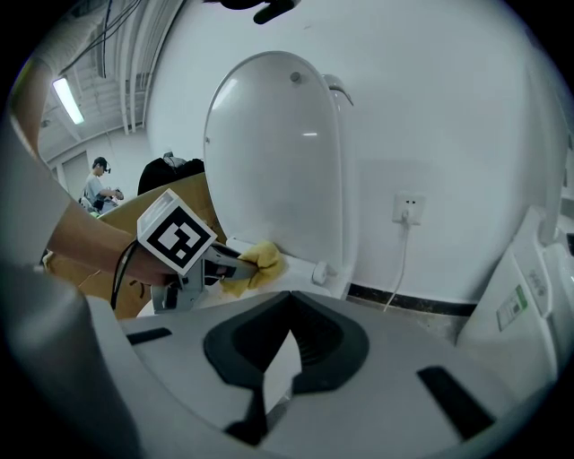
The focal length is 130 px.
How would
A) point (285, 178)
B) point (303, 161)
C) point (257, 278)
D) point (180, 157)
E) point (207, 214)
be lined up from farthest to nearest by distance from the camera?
point (180, 157)
point (207, 214)
point (257, 278)
point (285, 178)
point (303, 161)

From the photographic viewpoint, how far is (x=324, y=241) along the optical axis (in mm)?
208

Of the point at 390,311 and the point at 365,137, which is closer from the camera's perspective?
the point at 365,137

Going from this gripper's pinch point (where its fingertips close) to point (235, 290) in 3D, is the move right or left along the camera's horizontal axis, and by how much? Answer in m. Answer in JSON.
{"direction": "left", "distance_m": 0.096}

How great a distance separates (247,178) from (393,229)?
427mm

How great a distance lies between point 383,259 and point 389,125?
0.420 meters

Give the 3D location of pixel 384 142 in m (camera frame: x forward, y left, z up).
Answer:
(0.279, -0.246, 0.223)

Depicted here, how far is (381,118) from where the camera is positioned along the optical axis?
0.254 metres

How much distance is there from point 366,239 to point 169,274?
50.8 centimetres

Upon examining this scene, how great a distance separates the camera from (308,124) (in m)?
0.147

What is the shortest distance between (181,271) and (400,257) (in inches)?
22.12

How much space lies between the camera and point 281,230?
0.254 m

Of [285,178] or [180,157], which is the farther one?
[180,157]

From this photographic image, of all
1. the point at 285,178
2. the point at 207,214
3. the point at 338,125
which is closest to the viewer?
the point at 338,125

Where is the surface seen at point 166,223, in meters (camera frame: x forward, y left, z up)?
(0.112, 0.129, 0.003)

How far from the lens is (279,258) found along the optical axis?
25.9cm

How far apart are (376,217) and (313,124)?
346 millimetres

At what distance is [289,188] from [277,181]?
25 millimetres

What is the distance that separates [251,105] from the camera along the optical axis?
17.8cm

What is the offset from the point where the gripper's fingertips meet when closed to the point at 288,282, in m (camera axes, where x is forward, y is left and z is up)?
(0.119, -0.003, -0.045)

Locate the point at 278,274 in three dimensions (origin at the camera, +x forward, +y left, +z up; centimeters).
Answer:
(24.5, 2.2, -9.0)

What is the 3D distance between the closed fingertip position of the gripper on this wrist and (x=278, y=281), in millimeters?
136

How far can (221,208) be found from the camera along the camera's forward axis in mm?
354

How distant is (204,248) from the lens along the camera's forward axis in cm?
14.4

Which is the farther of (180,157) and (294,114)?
(180,157)

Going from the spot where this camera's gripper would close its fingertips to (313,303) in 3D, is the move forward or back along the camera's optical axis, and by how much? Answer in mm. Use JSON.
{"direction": "back", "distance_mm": 22}

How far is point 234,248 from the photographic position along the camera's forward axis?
0.350 metres
